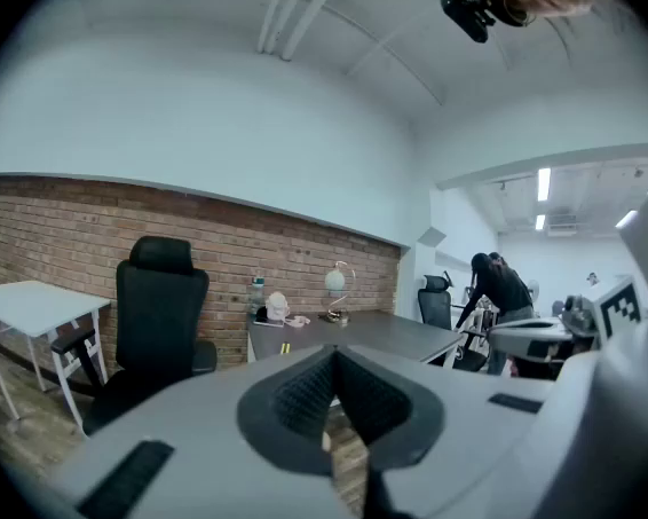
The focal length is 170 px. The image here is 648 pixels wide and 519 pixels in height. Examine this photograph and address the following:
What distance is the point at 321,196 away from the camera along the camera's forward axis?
115.0 cm

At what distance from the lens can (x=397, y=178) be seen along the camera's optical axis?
156.5cm

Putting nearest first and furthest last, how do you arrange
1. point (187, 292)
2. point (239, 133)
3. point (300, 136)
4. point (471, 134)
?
point (187, 292) < point (239, 133) < point (300, 136) < point (471, 134)

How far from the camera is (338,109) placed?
1.23 metres

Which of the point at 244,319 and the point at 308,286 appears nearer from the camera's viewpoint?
the point at 244,319

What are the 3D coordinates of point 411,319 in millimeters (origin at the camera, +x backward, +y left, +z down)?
(-1548, -868, 599)

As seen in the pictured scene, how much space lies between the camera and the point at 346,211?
124.9 centimetres

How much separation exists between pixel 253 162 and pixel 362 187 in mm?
838

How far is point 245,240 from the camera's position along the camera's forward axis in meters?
1.04

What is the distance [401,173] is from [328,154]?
0.89 metres

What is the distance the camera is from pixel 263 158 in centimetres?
95.7

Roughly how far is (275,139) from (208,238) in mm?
755

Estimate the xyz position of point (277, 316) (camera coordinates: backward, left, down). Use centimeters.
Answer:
(-95.9, 26.9, 32.9)

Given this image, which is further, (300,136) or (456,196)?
(456,196)

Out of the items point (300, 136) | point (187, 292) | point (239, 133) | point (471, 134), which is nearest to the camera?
point (187, 292)

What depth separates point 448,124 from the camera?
143.2 cm

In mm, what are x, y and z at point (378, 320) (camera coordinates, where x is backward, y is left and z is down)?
(-1231, -409, 464)

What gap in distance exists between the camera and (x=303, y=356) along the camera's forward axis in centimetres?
8.7

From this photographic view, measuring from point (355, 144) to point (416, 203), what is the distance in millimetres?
868

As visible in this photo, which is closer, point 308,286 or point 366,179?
point 308,286

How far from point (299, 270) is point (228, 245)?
1.624ft

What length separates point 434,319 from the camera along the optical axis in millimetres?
1419

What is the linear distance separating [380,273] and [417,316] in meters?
0.62
